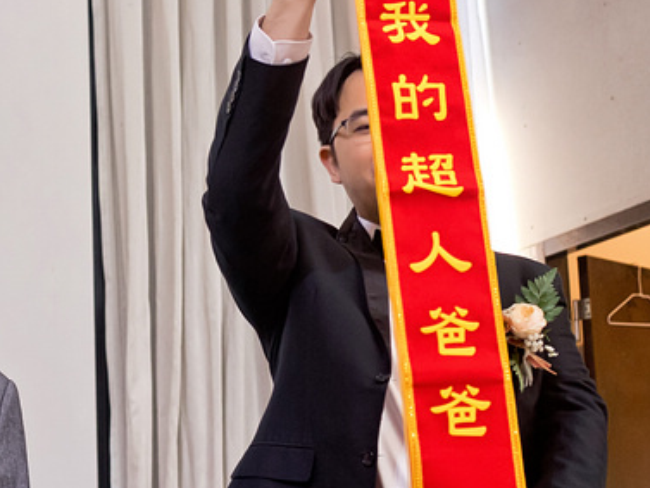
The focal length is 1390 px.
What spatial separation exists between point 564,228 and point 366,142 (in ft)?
9.87

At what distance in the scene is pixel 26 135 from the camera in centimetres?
389

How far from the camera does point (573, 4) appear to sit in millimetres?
4908

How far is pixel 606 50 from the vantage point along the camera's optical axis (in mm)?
4737

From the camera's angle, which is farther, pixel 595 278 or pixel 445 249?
pixel 595 278

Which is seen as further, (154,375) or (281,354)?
(154,375)

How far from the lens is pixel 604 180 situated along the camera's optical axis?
15.4 feet

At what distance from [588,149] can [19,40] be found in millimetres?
1948

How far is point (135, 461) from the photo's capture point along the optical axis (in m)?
4.18

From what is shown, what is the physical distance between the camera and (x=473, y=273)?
1844 millimetres

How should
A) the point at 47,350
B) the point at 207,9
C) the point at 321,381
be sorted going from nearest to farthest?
the point at 321,381 → the point at 47,350 → the point at 207,9

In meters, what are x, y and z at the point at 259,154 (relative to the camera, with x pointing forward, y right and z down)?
(1.74, -0.08, -0.11)

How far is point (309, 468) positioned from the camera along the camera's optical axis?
178cm

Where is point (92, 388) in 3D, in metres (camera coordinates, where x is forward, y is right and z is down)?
(3.85, -0.65, 0.41)

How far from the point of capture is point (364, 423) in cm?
180

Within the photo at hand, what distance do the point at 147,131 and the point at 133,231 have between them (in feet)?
1.34

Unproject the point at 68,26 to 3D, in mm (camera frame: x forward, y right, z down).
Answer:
(4028, -745, -630)

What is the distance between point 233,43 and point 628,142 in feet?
4.34

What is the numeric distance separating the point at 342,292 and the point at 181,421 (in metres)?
2.55

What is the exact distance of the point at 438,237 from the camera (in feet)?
6.02

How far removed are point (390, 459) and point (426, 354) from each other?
0.16m

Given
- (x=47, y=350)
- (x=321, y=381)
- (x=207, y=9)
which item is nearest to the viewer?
(x=321, y=381)

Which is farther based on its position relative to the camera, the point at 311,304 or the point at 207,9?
the point at 207,9
